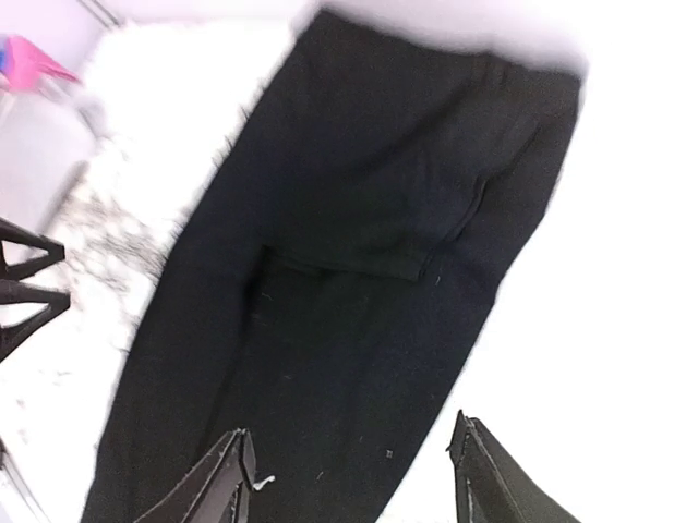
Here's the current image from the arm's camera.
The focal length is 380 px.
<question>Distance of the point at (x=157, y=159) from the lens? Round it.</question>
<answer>The z-distance from the camera to the point at (x=157, y=159) is 39 centimeters.</answer>
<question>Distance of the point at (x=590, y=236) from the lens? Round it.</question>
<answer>The z-distance from the camera to the point at (x=590, y=236) is 25 centimeters.</answer>
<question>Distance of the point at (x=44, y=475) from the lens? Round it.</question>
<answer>The z-distance from the camera to the point at (x=44, y=475) is 34 centimeters.</answer>
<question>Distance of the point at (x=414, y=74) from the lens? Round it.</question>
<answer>The z-distance from the camera to the point at (x=414, y=74) is 32 centimeters.</answer>
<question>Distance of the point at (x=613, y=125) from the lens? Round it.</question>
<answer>The z-distance from the camera to the point at (x=613, y=125) is 26 centimeters.</answer>
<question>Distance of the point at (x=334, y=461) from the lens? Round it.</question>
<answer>The z-distance from the camera to the point at (x=334, y=461) is 25 centimeters.</answer>
